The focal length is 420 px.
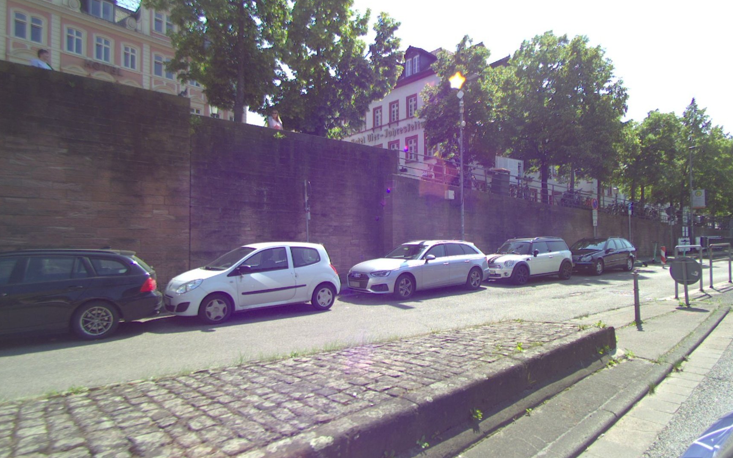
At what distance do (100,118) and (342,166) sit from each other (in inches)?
264

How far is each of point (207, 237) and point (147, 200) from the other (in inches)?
64.9

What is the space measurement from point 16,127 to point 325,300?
727cm

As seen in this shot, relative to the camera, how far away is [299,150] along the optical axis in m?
12.8

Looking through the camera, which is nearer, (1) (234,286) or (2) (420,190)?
(1) (234,286)

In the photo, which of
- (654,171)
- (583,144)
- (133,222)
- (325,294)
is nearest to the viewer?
(325,294)

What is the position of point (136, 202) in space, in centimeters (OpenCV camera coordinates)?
(-546, -60, 1011)

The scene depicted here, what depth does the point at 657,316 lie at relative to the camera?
7.74m

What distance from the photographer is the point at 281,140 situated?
12.5 m

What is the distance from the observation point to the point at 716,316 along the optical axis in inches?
301

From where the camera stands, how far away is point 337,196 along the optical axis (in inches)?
537

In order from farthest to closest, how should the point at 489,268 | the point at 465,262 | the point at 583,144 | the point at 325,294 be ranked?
the point at 583,144 → the point at 489,268 → the point at 465,262 → the point at 325,294

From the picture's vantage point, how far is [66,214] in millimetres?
9251

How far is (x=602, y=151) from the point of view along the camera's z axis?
23.1 metres

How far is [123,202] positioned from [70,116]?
2041 mm

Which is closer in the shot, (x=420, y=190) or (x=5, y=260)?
(x=5, y=260)

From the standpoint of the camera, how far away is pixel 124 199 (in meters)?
9.94

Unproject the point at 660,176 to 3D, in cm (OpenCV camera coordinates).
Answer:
(1826, -311, 2636)

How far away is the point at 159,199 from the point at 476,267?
8910 millimetres

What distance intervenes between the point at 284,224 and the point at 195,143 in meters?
3.15

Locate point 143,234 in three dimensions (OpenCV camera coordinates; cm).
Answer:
(-533, 14, 1015)

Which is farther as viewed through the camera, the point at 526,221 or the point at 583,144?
the point at 583,144

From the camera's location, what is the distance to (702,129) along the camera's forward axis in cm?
3133
